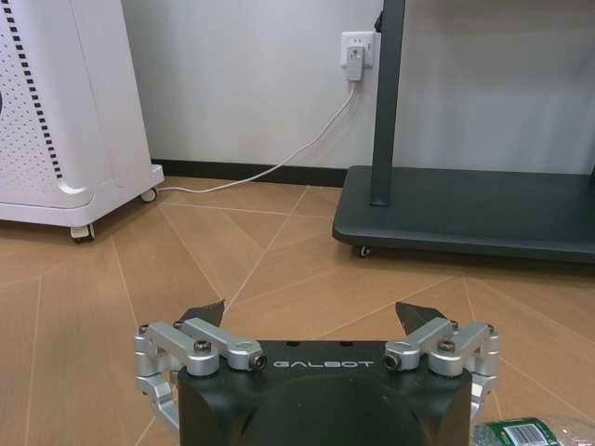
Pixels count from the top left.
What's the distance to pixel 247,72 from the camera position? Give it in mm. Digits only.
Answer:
1061
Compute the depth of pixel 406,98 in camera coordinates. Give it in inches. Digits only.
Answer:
38.5
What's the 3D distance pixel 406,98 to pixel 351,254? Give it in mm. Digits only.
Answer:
493
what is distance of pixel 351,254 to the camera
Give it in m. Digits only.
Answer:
0.763
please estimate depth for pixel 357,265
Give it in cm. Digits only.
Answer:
72.0
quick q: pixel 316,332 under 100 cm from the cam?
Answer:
yes
